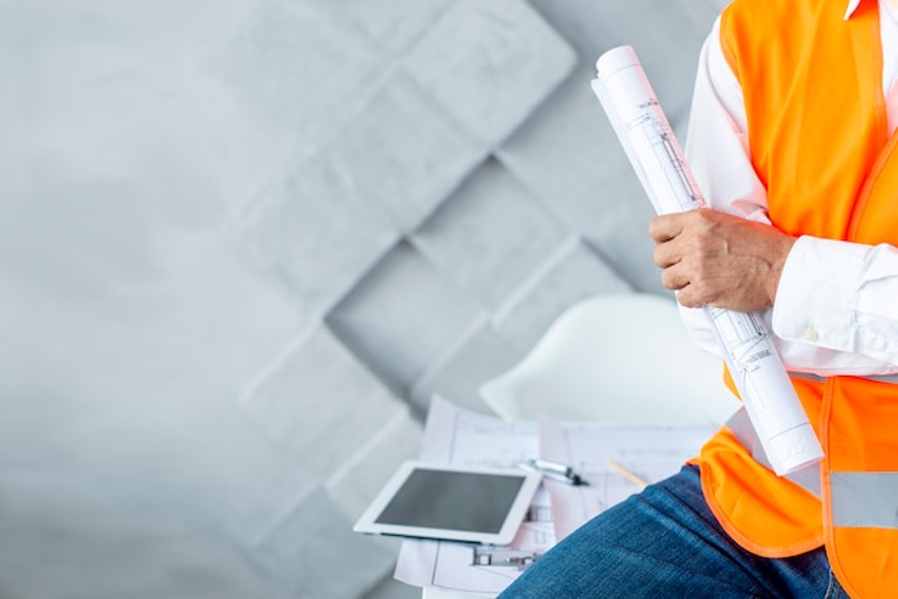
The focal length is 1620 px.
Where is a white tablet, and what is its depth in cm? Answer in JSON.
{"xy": [452, 503], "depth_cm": 195.9}
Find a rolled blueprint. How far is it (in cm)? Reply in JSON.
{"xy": [687, 197], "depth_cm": 167.1}
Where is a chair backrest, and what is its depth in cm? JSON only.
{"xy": [614, 369], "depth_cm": 239.2}
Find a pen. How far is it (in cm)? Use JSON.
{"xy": [554, 470], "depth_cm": 205.1}
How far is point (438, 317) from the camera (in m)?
2.635
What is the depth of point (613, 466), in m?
2.079
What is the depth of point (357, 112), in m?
2.518
